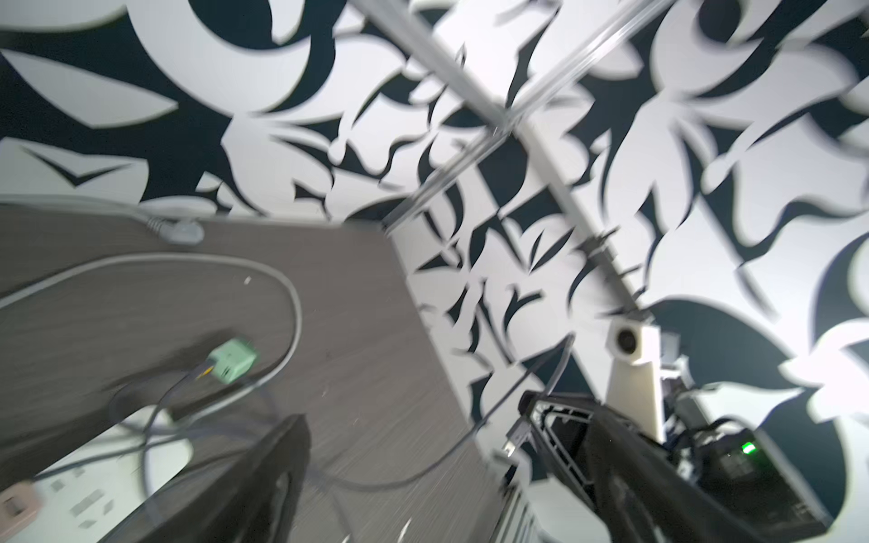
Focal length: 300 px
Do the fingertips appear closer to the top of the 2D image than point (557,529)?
yes
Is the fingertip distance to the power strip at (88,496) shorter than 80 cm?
yes
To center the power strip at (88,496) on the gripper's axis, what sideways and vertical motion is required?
left by 30.8 cm and down by 20.2 cm
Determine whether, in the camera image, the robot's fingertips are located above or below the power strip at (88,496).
above
